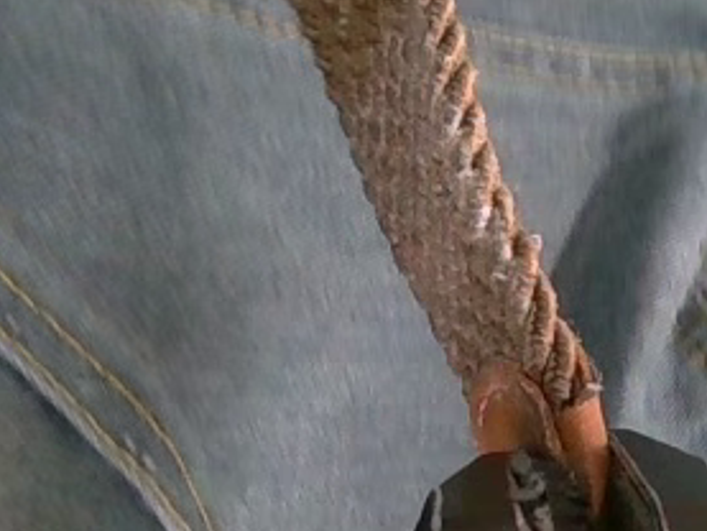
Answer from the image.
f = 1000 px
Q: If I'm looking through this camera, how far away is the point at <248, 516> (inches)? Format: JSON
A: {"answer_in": 6.3}
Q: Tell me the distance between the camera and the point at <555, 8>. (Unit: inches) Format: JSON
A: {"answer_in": 8.8}
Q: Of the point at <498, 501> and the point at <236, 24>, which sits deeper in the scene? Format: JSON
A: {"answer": "point at <236, 24>"}
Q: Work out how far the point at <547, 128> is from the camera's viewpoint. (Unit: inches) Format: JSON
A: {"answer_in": 8.5}
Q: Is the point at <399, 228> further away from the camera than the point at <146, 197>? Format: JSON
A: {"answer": false}
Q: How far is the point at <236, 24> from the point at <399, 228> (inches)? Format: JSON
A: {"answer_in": 3.3}
